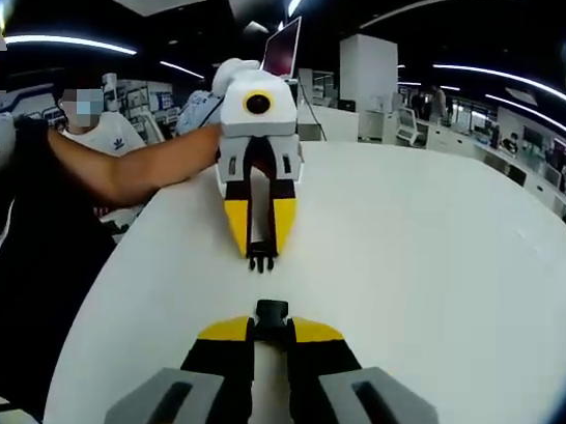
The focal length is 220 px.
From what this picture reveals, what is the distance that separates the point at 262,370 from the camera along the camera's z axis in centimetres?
9.7

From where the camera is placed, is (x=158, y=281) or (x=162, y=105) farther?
(x=162, y=105)

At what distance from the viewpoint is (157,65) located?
166.65 inches

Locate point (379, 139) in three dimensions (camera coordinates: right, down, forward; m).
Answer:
(1.923, -1.452, 3.876)

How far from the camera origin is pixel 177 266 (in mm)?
169

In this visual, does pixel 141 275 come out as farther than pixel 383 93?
No

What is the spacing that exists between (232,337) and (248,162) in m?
0.168

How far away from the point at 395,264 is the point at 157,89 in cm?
695.8

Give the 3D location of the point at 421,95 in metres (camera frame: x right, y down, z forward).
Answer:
(3.248, -2.748, 3.824)

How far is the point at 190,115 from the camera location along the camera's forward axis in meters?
1.296

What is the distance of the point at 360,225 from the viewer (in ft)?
0.738

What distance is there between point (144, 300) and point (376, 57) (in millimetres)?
5164

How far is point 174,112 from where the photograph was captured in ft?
18.482

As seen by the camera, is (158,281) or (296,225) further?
(296,225)

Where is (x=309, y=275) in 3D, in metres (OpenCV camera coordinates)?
(0.021, 0.049, 0.164)

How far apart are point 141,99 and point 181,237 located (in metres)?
6.369

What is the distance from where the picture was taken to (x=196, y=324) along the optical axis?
12.1 centimetres

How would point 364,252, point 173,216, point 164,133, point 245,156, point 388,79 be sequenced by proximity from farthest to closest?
point 388,79, point 164,133, point 173,216, point 245,156, point 364,252

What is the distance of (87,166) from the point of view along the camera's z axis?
9.87 inches

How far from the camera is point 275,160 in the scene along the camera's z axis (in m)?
0.209

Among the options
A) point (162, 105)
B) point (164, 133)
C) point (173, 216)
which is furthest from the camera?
point (162, 105)

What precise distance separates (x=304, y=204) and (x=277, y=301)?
0.149 metres

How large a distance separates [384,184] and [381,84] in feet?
15.468
